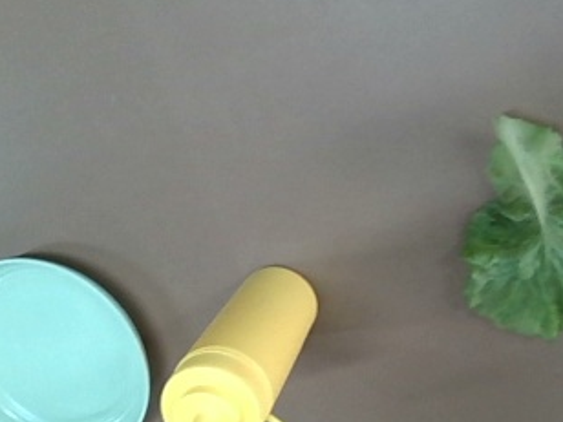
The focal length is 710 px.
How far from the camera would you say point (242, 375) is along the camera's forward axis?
414mm

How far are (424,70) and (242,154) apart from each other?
151mm

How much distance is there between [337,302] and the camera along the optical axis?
1.824 ft

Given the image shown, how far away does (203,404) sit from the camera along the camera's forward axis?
16.05 inches

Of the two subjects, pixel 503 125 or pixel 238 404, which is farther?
pixel 503 125

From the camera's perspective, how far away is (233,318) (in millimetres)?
473

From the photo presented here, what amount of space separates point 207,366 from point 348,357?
187 millimetres

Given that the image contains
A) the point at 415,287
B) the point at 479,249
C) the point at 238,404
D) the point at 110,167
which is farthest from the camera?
the point at 110,167

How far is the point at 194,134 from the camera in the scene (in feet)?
1.797

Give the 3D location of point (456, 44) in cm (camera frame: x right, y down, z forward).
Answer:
(11.9, -11.3, 47.4)

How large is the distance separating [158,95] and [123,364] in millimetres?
234

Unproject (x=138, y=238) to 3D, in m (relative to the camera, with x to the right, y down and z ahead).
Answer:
(-0.116, 0.023, 0.589)

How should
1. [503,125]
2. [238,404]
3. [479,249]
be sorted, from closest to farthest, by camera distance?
[238,404] → [503,125] → [479,249]

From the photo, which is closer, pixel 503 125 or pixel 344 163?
pixel 503 125

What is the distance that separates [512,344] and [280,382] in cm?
19.0

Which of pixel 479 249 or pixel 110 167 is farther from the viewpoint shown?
pixel 110 167

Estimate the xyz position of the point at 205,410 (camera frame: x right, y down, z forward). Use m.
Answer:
(-0.043, 0.114, 0.408)

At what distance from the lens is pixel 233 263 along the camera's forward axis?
0.571m

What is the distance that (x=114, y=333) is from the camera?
612 millimetres

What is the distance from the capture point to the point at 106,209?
0.590 meters

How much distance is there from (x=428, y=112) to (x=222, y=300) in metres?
0.228

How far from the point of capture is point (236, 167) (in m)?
0.546

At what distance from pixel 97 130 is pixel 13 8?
11.1cm
